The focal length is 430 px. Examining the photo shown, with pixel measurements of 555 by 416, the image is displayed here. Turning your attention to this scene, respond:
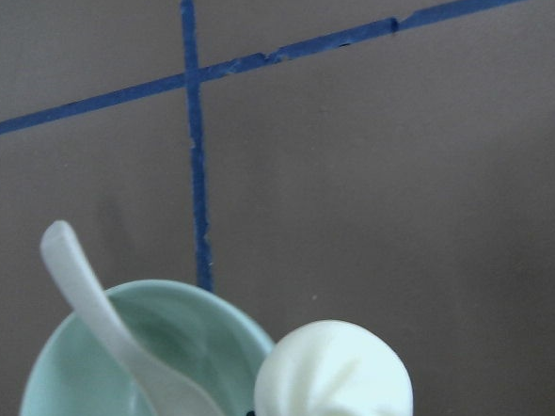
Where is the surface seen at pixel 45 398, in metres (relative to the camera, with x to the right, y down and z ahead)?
(-0.111, 0.092, 0.213)

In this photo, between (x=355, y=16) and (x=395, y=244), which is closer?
(x=395, y=244)

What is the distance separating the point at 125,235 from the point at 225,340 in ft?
0.32

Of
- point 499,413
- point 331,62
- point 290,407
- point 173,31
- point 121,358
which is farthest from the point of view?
point 173,31

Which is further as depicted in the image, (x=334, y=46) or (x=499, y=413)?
(x=334, y=46)

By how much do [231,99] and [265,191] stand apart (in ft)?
0.21

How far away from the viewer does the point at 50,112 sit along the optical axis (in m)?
0.31

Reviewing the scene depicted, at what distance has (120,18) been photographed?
305 millimetres

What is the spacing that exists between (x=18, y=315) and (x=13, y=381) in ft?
0.13

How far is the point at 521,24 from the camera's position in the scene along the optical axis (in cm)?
22.1

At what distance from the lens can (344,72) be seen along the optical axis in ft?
0.81

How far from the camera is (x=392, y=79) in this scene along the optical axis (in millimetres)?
236

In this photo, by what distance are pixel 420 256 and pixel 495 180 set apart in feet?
0.17

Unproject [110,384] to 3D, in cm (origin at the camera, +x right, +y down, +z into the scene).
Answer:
(-8.7, 9.2, 23.2)

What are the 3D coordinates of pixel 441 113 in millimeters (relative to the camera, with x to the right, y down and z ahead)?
(86, -50, 225)

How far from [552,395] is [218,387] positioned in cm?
15.5

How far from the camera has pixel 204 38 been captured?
0.28 metres

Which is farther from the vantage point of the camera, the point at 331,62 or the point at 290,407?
the point at 331,62

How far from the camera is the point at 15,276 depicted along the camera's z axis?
0.29 meters

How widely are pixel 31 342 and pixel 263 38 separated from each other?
241 mm

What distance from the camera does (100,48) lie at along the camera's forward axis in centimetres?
30.7

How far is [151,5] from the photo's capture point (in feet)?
0.98

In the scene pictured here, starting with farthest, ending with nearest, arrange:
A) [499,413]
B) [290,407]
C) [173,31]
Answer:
[173,31], [499,413], [290,407]
